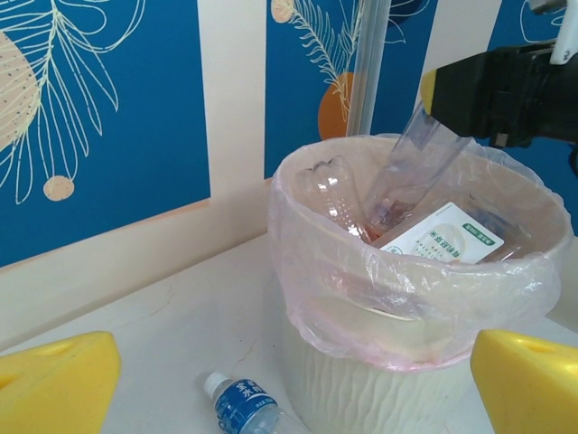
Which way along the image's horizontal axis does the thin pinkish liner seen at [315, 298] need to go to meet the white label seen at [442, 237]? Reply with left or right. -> right
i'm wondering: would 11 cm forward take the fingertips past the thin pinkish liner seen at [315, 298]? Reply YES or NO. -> NO
